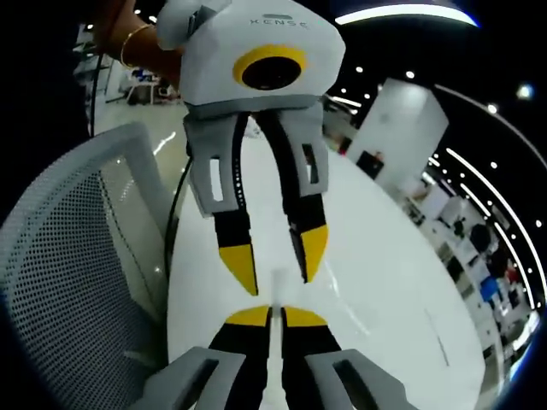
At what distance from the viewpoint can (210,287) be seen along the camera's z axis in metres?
0.204

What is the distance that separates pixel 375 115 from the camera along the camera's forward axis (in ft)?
6.674

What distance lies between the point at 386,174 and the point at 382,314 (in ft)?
8.220

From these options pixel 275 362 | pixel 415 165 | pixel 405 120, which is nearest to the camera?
pixel 275 362

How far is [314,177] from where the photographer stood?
11.9 centimetres

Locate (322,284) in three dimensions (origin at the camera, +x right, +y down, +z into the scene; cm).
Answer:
(8.1, 11.3, 27.8)

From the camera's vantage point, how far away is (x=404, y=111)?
66.13 inches

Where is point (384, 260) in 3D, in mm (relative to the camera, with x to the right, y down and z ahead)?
(298, 119, 414)

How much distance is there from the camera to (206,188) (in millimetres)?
108

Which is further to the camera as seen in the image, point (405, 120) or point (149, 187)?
point (405, 120)

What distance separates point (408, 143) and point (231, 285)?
8.994 ft

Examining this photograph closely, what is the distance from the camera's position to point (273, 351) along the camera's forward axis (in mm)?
168

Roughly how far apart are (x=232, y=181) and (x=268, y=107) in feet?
0.169

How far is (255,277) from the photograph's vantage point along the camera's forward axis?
12.9 cm

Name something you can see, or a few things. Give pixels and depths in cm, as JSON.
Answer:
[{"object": "thin bag", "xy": [273, 295], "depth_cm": 23.2}]

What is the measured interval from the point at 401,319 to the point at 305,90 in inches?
16.92

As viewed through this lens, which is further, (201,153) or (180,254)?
(180,254)

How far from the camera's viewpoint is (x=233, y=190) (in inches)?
4.39
